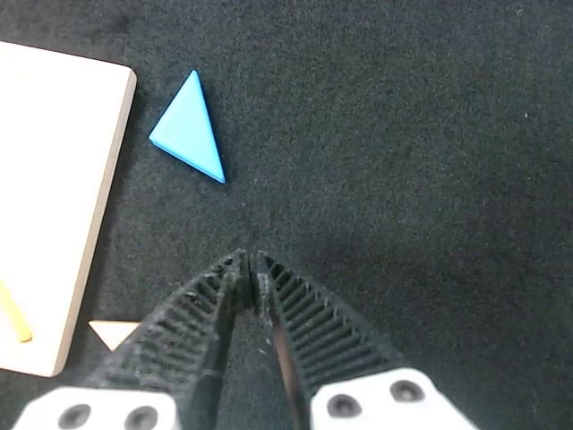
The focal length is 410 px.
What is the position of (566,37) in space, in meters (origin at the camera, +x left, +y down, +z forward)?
(-0.130, -0.079, 0.185)

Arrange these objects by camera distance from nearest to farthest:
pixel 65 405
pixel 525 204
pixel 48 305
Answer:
1. pixel 65 405
2. pixel 48 305
3. pixel 525 204

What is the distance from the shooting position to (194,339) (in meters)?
0.094

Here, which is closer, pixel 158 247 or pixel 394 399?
pixel 394 399

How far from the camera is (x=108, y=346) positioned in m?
0.148

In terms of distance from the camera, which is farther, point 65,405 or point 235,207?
point 235,207

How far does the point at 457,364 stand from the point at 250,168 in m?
0.112

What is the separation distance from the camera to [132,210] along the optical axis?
0.162 m

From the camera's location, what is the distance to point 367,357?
0.089 metres

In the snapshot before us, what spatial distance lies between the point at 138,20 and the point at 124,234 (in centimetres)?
9.2

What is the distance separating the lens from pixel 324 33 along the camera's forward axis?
179 mm

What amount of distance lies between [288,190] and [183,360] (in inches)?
3.61

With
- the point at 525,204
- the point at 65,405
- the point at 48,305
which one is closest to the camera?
the point at 65,405

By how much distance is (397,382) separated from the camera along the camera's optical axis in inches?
3.19

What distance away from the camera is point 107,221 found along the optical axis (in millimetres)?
161

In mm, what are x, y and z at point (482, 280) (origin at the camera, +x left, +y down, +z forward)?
(-81, 29, 165)

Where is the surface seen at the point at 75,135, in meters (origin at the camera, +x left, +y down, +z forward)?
(0.080, -0.029, 0.159)

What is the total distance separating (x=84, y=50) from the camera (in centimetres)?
17.2

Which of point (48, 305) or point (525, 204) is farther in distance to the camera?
point (525, 204)

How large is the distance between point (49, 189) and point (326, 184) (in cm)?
10.7

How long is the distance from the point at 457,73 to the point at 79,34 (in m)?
0.164

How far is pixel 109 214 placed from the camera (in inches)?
6.36

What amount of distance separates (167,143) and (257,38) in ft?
0.203
